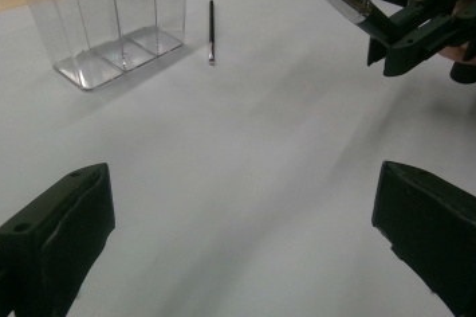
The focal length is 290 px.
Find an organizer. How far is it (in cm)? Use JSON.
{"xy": [106, 31], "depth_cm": 23.4}
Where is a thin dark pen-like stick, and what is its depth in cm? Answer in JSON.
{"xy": [211, 42], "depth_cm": 32.3}
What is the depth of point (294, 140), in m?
0.24
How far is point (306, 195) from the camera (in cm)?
20.7
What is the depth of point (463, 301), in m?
0.06
